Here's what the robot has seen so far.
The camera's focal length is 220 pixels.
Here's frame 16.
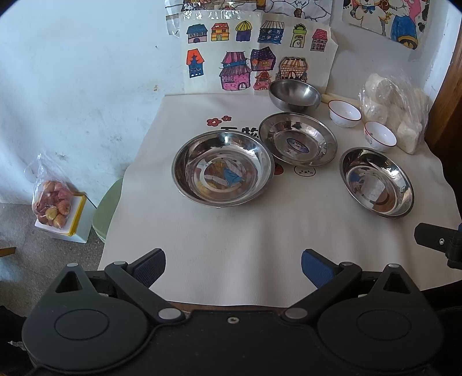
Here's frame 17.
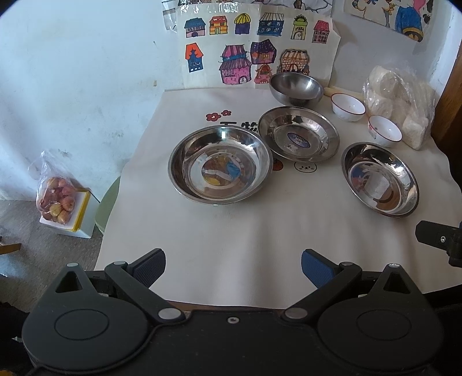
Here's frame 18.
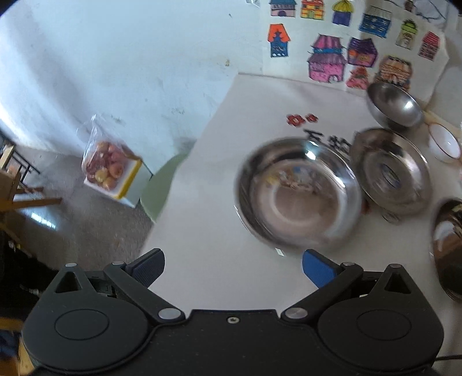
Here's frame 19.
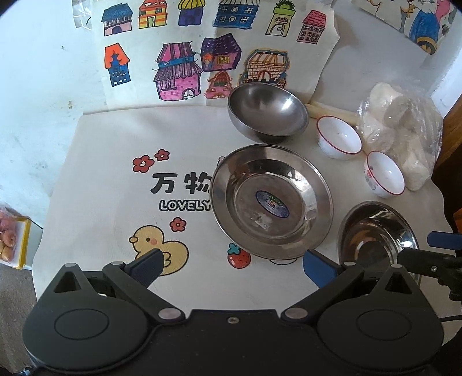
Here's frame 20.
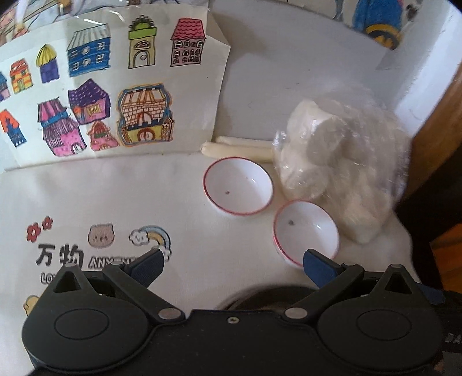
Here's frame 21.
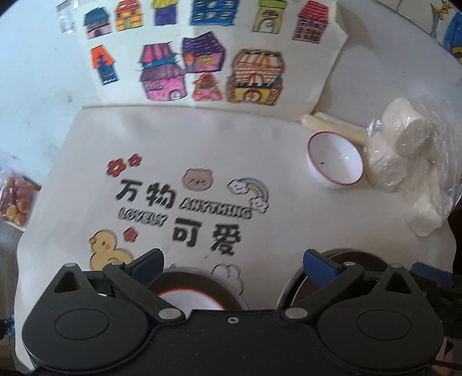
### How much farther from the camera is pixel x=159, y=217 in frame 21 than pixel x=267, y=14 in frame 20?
3.4 in

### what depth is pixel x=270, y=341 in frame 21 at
1.8 in

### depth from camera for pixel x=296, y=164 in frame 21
11.9 in

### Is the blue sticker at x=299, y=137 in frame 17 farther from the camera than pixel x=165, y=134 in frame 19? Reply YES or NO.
YES

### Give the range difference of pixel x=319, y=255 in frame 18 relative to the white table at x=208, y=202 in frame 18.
-7.2 in

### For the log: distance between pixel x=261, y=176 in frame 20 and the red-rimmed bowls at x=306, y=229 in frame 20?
3.8 in

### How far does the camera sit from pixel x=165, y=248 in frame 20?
9.8 in

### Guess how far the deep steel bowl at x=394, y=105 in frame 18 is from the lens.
11.9 in

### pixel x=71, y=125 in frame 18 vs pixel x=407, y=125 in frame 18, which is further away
Pixel x=71, y=125 in frame 18

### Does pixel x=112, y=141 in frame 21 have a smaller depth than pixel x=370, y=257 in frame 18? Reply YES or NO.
NO

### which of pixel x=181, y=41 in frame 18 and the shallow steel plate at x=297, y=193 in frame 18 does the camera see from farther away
Pixel x=181, y=41 in frame 18

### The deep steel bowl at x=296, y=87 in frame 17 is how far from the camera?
17.7 in

